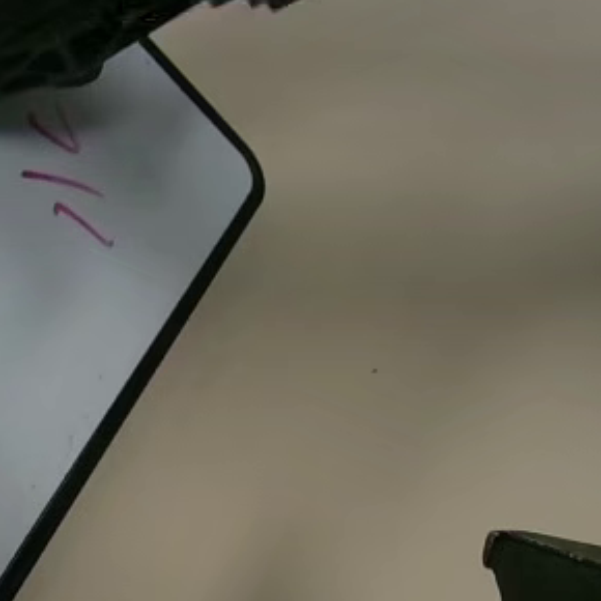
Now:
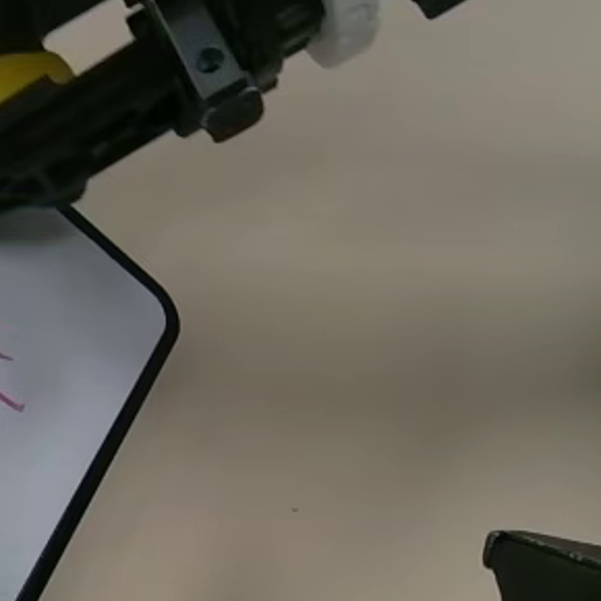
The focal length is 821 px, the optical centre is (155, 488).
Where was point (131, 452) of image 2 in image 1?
[206, 321]
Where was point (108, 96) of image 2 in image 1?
out of view
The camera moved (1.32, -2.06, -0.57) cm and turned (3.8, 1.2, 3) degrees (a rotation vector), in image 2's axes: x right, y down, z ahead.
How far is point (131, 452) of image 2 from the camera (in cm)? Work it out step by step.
Match in image 1: (206, 321)
Lens distortion: small
With the camera's turn undone = (206, 321) rotated by (-3.8, -1.2, -3) degrees = (181, 375)
Parallax in y = 375 − 452 = -77 px
Pixels from centre = 375 − 488 = -113 px
Depth = (focal length × move down − pixels from centre × move ahead) ÷ parallax = (821 × (-2.06) − (-113) × (-0.57)) ÷ (-77) = (-1691.26 − 64.41) ÷ (-77) = -1755.67 ÷ (-77) = 22.8 cm
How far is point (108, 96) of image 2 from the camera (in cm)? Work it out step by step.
Match in image 1: out of view, so can't triangulate
Estimated depth ≈ 17.1 cm
